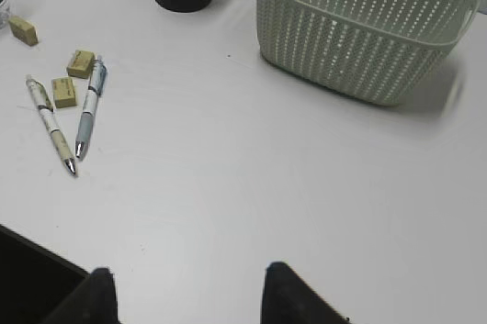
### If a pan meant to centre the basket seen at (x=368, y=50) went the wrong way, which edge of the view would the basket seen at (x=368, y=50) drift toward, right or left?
right

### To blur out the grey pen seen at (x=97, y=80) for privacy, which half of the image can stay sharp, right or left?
right

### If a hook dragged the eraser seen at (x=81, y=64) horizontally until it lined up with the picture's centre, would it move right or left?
right

